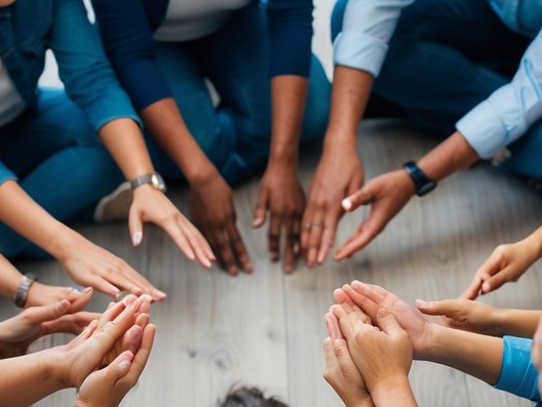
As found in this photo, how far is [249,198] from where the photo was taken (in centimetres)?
252

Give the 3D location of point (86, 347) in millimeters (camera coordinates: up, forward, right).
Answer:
(-246, 1810, -316)

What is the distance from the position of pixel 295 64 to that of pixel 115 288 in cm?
67

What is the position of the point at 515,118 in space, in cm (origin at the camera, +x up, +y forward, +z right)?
(18, 230, 53)

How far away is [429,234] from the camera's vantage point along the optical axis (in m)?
2.45

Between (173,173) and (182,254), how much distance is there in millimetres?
207

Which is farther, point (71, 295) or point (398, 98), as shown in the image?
point (398, 98)

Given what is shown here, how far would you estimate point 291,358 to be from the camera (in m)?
2.20

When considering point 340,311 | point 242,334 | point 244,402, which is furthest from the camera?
point 242,334

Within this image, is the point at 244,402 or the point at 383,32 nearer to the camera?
the point at 244,402

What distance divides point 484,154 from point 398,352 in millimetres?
754

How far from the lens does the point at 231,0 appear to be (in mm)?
2399

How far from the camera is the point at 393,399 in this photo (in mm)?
1659

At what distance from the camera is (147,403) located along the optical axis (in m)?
2.12

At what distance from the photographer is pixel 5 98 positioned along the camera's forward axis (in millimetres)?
2297

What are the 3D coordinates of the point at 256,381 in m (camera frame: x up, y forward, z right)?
(-0.36, 2.16, -0.03)

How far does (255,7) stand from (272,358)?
2.77 ft

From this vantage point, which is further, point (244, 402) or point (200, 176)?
point (200, 176)

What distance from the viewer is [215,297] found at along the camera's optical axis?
231 cm

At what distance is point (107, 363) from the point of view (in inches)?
72.5

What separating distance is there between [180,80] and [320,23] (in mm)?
578

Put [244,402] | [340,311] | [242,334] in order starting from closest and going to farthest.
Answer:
[244,402]
[340,311]
[242,334]

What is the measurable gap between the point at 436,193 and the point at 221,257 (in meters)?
0.55
